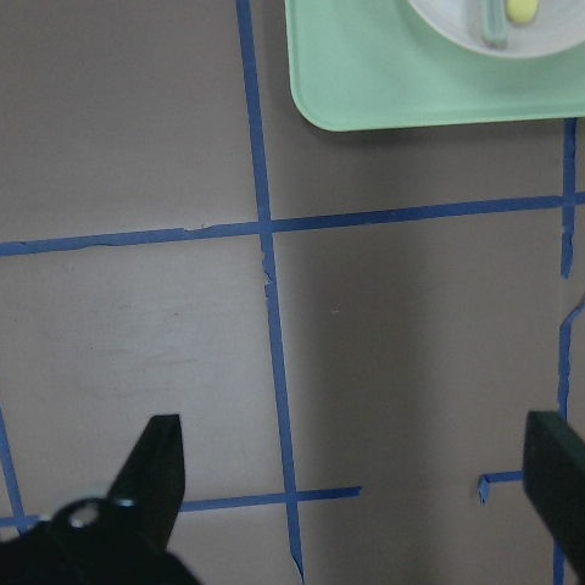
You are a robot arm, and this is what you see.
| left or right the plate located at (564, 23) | right |
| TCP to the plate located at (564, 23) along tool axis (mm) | 302 |
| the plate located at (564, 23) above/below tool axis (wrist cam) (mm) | up 177 |
